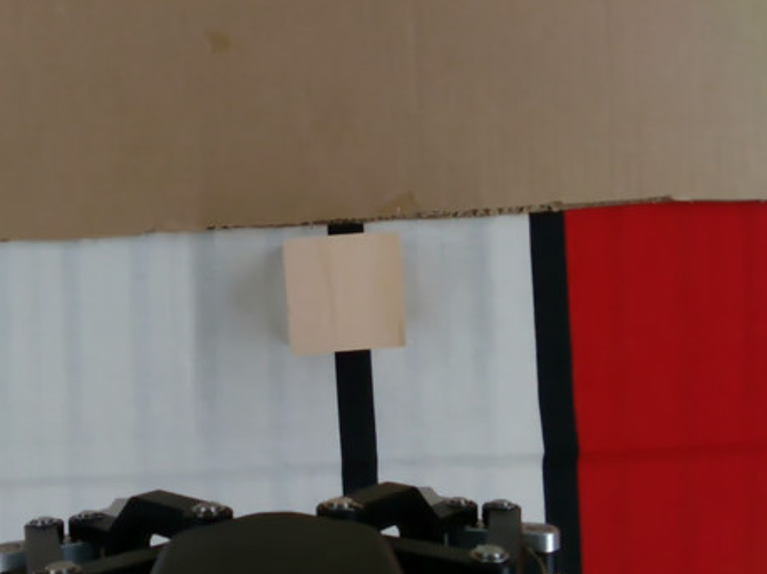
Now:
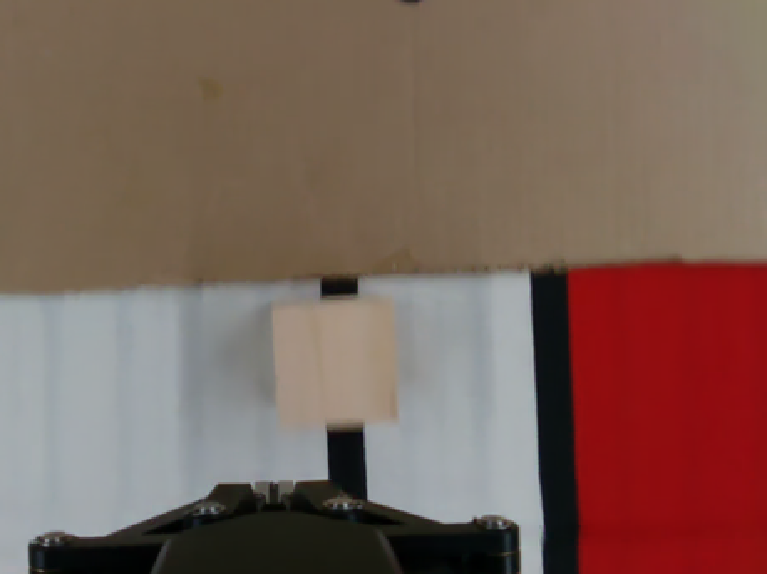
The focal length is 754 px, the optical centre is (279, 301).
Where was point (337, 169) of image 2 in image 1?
[342, 116]
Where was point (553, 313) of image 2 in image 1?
[551, 253]
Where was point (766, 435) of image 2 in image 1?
[756, 367]
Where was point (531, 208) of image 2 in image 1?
[529, 151]
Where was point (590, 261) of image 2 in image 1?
[585, 202]
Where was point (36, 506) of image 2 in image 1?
[56, 445]
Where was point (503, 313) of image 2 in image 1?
[503, 253]
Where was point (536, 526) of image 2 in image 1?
[537, 451]
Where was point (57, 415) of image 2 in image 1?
[76, 358]
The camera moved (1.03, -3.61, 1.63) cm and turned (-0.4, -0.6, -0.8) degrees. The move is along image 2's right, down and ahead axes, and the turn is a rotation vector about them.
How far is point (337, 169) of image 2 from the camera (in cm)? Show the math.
In image 1: (342, 116)
Lens distortion: small
Without the rotation = (342, 116) rotated by (0.4, 0.6, 0.8) degrees = (353, 111)
Disparity in y = 111 − 169 = -58 px
Pixels from centre = 111 − 301 = -190 px
Depth = (focal length × move down − pixels from centre × move ahead) / disparity = (754 × (-3.61) − (-190) × 1.63) / (-58) = (-2721.94 − (-309.7)) / (-58) = -2412.24 / (-58) = 41.6 cm
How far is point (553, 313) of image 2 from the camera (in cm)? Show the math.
In image 1: (551, 253)
Lens distortion: small
Without the rotation = (551, 253) rotated by (0.4, 0.6, 0.8) degrees = (561, 251)
Disparity in y = 251 − 313 = -62 px
Pixels from centre = 251 − 301 = -50 px
Depth = (focal length × move down − pixels from centre × move ahead) / disparity = (754 × (-3.61) − (-50) × 1.63) / (-62) = (-2721.94 − (-81.5)) / (-62) = -2640.44 / (-62) = 42.6 cm
